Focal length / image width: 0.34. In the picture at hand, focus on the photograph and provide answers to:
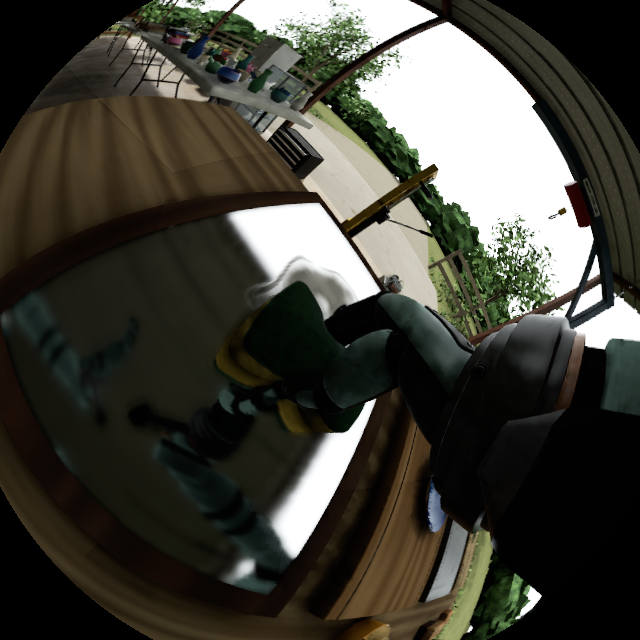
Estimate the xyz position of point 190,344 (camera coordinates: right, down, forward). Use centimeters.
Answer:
(-7.4, 1.4, 10.8)

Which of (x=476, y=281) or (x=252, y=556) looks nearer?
(x=252, y=556)

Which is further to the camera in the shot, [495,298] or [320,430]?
[495,298]

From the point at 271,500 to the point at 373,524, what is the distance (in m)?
0.14

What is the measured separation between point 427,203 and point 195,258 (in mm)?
25068

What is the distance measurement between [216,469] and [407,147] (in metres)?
30.41

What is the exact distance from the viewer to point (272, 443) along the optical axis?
11.9 cm

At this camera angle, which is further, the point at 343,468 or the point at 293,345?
the point at 343,468

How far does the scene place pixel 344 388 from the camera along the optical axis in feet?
0.27

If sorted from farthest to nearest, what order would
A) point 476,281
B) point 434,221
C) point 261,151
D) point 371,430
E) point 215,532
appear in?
point 434,221 → point 476,281 → point 261,151 → point 371,430 → point 215,532

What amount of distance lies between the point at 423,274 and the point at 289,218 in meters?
5.56

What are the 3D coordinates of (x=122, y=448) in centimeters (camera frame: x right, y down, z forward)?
(-9.3, 6.1, 5.9)

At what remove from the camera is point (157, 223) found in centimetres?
11.2

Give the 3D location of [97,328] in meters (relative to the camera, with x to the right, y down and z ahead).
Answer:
(-0.114, 0.004, 0.069)

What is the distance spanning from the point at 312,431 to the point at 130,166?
29.5 cm

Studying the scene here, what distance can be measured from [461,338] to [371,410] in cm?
16.1

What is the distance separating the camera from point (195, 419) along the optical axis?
9.4 cm

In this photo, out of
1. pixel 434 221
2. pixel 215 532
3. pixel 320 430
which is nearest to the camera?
pixel 215 532

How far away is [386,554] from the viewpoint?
12.9 centimetres

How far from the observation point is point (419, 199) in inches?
761.54

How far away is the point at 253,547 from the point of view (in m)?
0.07

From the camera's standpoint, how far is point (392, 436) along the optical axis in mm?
248

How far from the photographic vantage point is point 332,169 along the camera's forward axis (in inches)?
129.85
